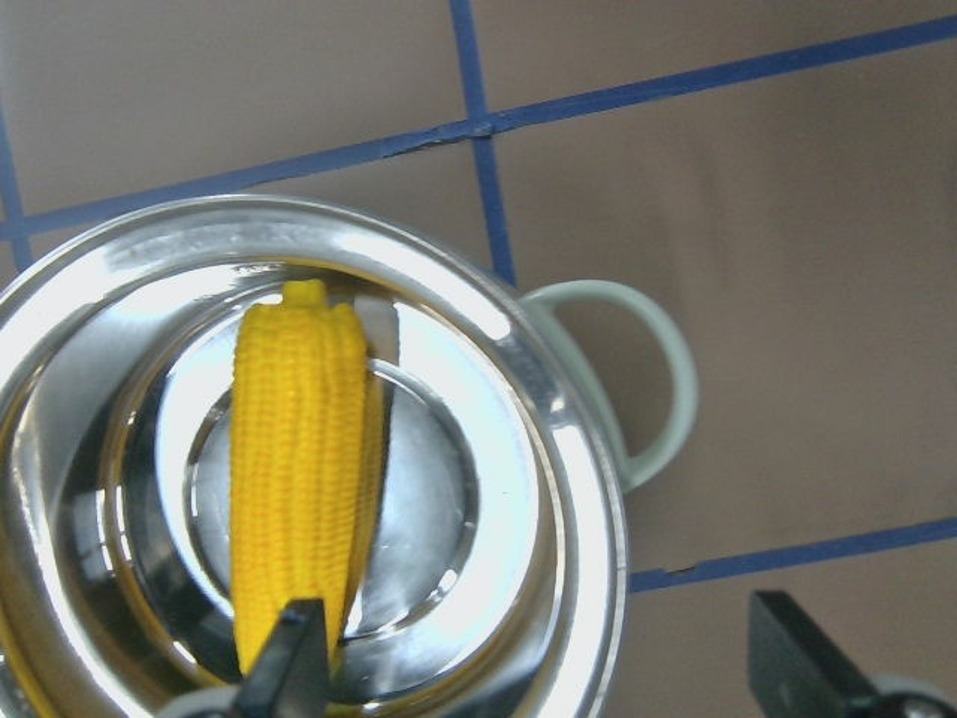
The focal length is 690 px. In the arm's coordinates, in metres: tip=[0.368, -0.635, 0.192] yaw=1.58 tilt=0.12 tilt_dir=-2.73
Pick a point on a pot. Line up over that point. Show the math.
Pot: pixel (489, 605)
Spot straight below the gripper: (529, 503)
Offset right in the image ≈ -0.017 m
Offset up in the image ≈ -0.045 m
Image right, in the arm's axes = (cos(yaw), sin(yaw)) = (cos(1.58), sin(1.58)) = (-0.009, 1.000)
Image up, in the arm's axes = (-sin(yaw), cos(yaw)) = (-1.000, -0.009)
Move = offset right · image right + offset up · image up = -0.017 · (-0.009, 1.000) + (-0.045) · (-1.000, -0.009) = (0.045, -0.017) m
Goal = tip + move = (0.368, -0.635) + (0.045, -0.017) = (0.413, -0.652) m
Length of the move = √(0.045² + (-0.017)²) = 0.048 m
Lined up already (within 0.02 m)? 0.048 ≥ 0.02, so no
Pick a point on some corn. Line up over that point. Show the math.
Corn: pixel (304, 456)
Spot straight below the gripper: (529, 503)
Offset right in the image ≈ -0.084 m
Offset up in the image ≈ 0.025 m
Image right, in the arm's axes = (cos(yaw), sin(yaw)) = (cos(1.58), sin(1.58)) = (-0.009, 1.000)
Image up, in the arm's axes = (-sin(yaw), cos(yaw)) = (-1.000, -0.009)
Move = offset right · image right + offset up · image up = -0.084 · (-0.009, 1.000) + 0.025 · (-1.000, -0.009) = (-0.024, -0.084) m
Goal = tip + move = (0.368, -0.635) + (-0.024, -0.084) = (0.344, -0.719) m
Length of the move = √((-0.024)² + (-0.084)²) = 0.087 m
Lined up already (within 0.02 m)? 0.087 ≥ 0.02, so no
